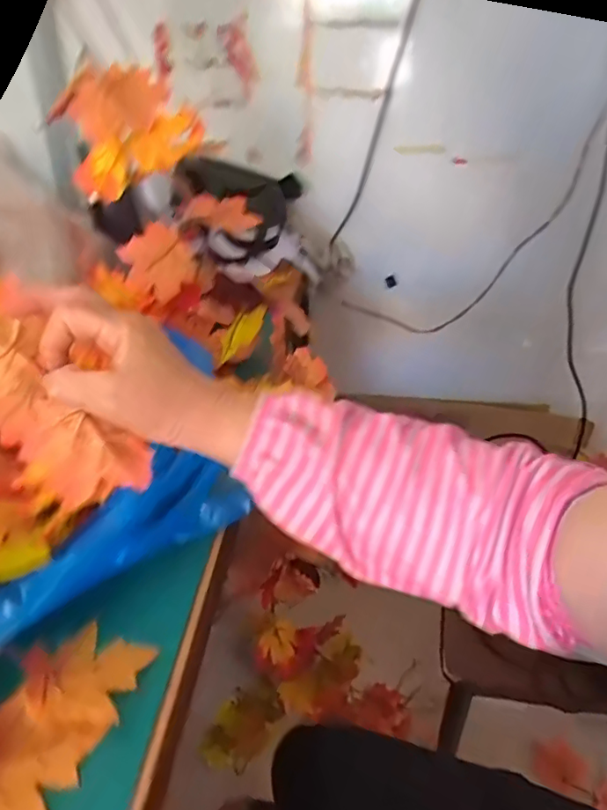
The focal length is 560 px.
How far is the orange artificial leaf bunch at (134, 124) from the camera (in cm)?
56.0
